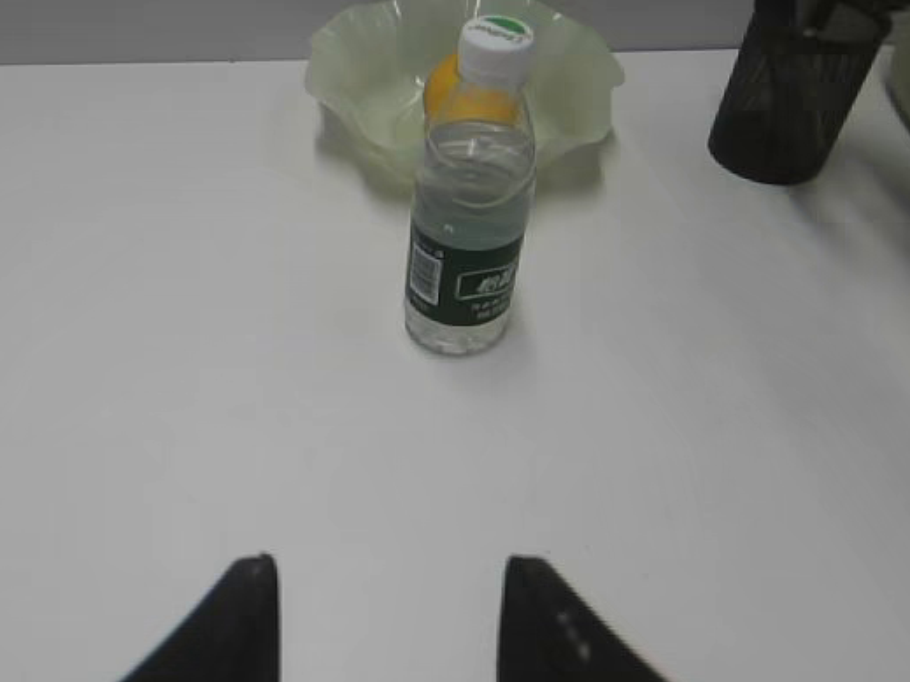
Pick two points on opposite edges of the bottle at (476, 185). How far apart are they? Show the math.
True size ≈ 5.4 cm
Endpoints: (418, 174), (532, 196)
Size in the image = √((532 − 418)² + (196 − 174)²) = 116 px
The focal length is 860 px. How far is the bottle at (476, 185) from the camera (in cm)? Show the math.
Distance from the camera = focal length × true size ÷ size in the image = 860 × 5.4 ÷ 116 = 40.0 cm
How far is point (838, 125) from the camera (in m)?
0.566
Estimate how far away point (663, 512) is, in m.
0.410
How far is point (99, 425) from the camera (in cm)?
43.6
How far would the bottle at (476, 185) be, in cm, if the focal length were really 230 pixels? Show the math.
Distance from the camera = focal length × true size ÷ size in the image = 230 × 5.4 ÷ 116 = 10.7 cm
